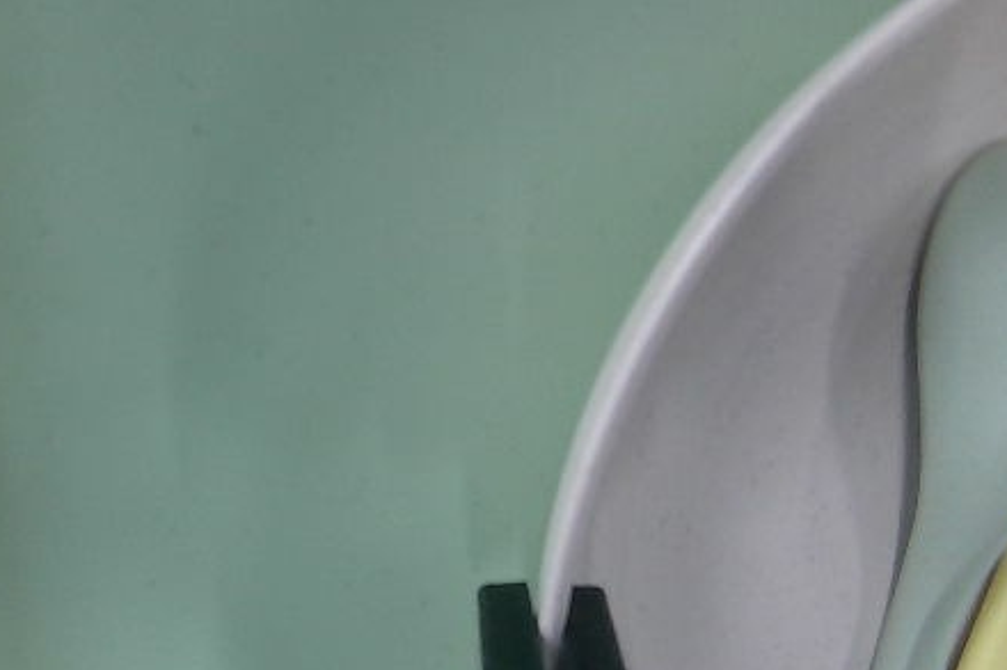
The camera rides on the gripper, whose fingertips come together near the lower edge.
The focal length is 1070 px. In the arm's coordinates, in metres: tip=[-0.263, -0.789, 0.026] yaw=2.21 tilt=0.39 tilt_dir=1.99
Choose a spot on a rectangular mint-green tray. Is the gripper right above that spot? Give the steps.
Rectangular mint-green tray: at (216, 200)
Going straight down, the gripper lands at: (492, 597)
Offset right in the image ≈ -0.039 m
Offset up in the image ≈ 0.068 m
Image right, in the arm's axes = (cos(yaw), sin(yaw)) = (cos(2.21), sin(2.21)) = (-0.597, 0.803)
Image up, in the arm's axes = (-sin(yaw), cos(yaw)) = (-0.803, -0.597)
Move = offset right · image right + offset up · image up = -0.039 · (-0.597, 0.803) + 0.068 · (-0.803, -0.597) = (-0.031, -0.072) m
New position = tip + move = (-0.263, -0.789) + (-0.031, -0.072) = (-0.294, -0.861) m
Length of the move = √((-0.031)² + (-0.072)²) = 0.078 m
Lined up (within 0.02 m)? 0.078 ≥ 0.02, so no
